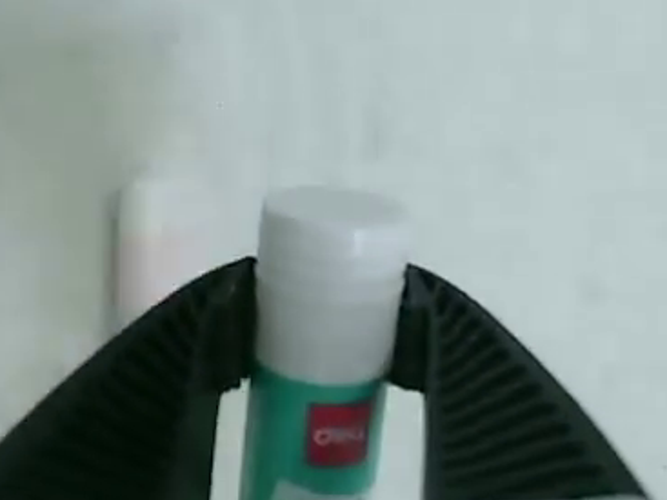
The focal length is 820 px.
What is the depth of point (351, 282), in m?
0.12
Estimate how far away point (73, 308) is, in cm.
19.7
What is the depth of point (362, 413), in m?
0.12
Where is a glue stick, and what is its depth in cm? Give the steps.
Position in the image: (331, 251)
Edges: (249, 389), (383, 399)
Size in the image = √((383 - 249)² + (399 - 389)²) = 134 px
Real size ≈ 2.0 cm
Depth = focal length · real size / size in the image = 820 · 2.0 / 134 = 12.2 cm
